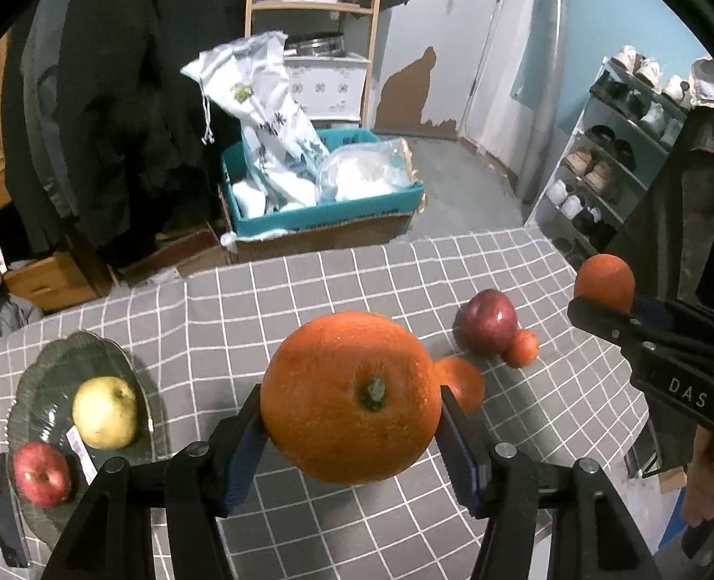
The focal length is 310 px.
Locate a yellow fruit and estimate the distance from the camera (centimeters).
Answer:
(103, 412), 17.3 centimeters

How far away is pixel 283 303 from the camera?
12.93 inches

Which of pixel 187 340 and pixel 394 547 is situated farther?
pixel 187 340

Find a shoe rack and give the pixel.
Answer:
(615, 139)

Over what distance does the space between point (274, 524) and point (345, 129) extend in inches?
29.19

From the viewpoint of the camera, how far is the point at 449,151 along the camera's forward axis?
1.59 meters

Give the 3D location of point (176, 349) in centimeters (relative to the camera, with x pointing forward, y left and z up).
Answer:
(26.2, 18.1, -5.7)

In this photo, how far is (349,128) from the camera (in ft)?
2.16

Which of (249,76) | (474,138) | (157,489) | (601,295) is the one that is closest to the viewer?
(157,489)

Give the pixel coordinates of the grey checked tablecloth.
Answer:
(352, 531)

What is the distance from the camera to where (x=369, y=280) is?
36.4cm

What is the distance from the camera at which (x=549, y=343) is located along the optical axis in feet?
1.18

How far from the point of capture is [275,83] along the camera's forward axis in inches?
18.16

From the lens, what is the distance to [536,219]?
1.16 metres

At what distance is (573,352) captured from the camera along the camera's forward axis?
347 millimetres

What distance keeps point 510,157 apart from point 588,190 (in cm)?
70.6

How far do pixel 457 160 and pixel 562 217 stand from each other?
679 mm

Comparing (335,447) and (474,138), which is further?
(474,138)

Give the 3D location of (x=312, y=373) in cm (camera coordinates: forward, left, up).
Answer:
(8.4, 1.3, -2.4)

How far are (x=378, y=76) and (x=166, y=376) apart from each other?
110.3 centimetres

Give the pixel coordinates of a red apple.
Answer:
(41,473)

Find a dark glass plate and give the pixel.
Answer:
[43, 372]
